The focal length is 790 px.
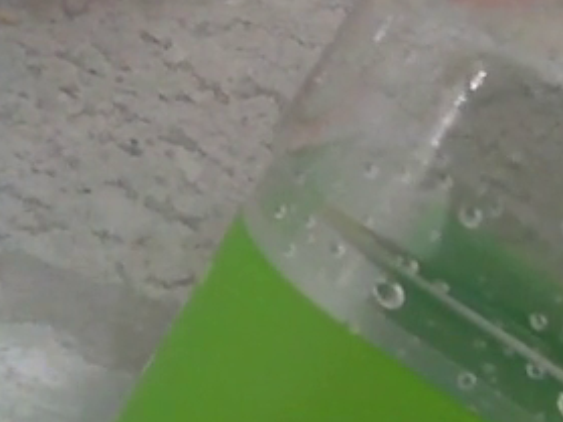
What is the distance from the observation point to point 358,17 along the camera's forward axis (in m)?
0.103

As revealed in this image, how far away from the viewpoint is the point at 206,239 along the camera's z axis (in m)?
0.115

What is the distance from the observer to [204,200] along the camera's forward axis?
11.4 cm

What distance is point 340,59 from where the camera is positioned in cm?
10.4

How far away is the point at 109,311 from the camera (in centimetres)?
12.1

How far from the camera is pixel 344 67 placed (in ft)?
0.338

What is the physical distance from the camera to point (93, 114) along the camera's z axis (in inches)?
4.59

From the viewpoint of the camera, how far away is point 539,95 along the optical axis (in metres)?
0.092

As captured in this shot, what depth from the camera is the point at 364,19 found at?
103mm
